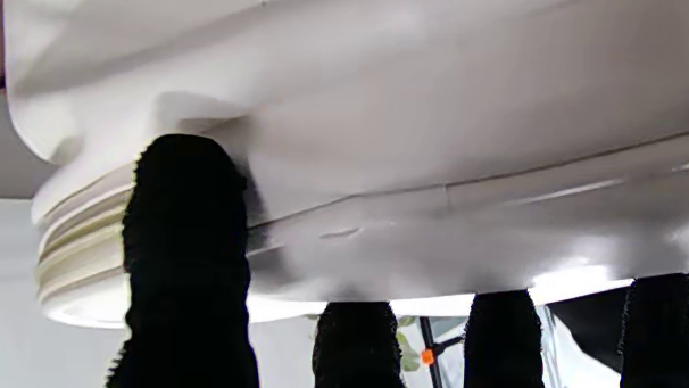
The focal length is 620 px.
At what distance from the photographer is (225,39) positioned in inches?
4.08

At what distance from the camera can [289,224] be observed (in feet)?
0.353

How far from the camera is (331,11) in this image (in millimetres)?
95

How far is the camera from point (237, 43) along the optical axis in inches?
4.05

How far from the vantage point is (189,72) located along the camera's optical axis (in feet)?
0.353

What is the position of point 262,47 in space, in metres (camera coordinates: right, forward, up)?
(-0.012, 0.101, 0.023)

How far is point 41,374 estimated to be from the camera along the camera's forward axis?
1.689 ft

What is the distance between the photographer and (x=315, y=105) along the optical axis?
102mm

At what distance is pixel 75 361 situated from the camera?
545 millimetres

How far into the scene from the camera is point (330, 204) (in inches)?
4.10

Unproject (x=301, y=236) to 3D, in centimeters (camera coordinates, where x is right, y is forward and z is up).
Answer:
(-0.7, 10.7, -0.7)
